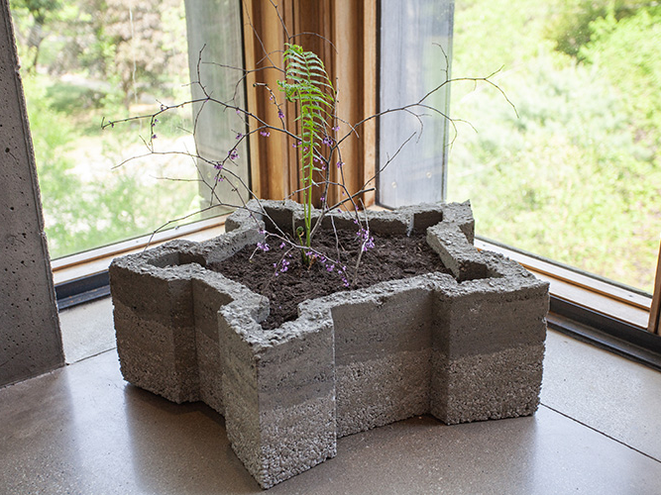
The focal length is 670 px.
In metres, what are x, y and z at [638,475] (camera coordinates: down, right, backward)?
(0.65, 0.88, -1.93)

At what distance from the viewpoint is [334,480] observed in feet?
6.31

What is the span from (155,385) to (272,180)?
1.50 m

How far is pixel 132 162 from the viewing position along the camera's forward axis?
3.20 metres

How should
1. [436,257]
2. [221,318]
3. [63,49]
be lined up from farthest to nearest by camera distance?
[63,49] > [436,257] > [221,318]

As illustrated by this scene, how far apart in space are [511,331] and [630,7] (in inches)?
55.9

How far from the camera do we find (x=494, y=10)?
3097 mm

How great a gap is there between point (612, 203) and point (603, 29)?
0.71 meters

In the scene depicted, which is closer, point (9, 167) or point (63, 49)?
point (9, 167)

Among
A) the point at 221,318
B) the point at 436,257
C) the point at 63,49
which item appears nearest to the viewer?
the point at 221,318

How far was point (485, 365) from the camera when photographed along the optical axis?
2107 millimetres

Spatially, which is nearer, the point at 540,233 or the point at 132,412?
the point at 132,412

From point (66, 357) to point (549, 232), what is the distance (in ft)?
7.01

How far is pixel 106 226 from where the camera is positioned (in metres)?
3.19

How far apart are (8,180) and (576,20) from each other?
7.49 feet

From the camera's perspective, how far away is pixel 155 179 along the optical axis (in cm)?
331

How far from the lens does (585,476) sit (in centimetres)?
193

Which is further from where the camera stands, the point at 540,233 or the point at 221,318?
the point at 540,233

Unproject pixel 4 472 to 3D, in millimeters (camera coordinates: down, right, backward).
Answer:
(664, -960, -1984)

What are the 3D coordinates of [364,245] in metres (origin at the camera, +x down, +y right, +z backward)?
(-0.01, 0.11, -2.22)

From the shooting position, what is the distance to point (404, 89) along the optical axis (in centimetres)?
346

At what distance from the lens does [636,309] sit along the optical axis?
2.64 meters

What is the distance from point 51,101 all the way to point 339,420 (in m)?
1.86
